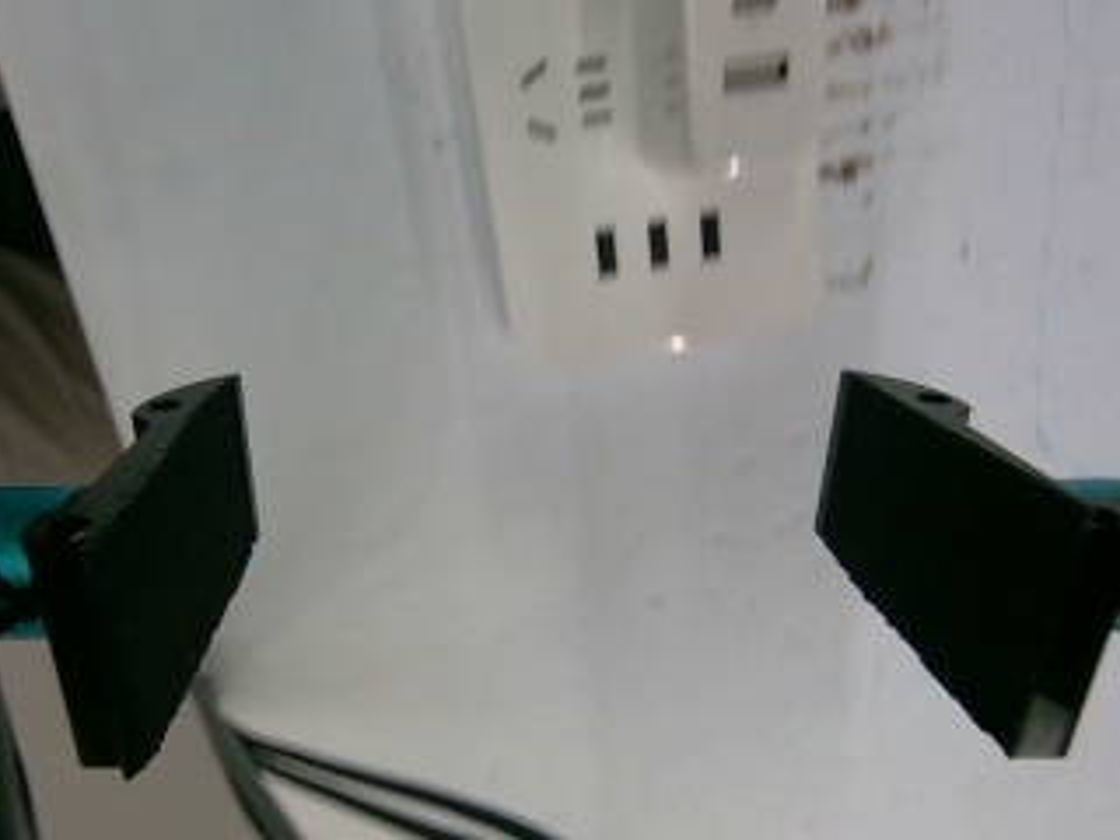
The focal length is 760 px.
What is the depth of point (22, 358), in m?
0.385
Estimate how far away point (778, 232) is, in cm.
20.1
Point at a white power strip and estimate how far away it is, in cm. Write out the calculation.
Pixel: (645, 96)
Endpoints: (488, 182), (813, 182)
Size in the image = 813 - 488 = 325 px
Real size ≈ 8.5 cm
Depth = focal length · real size / size in the image = 760 · 8.5 / 325 = 19.9 cm
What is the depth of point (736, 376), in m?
0.245
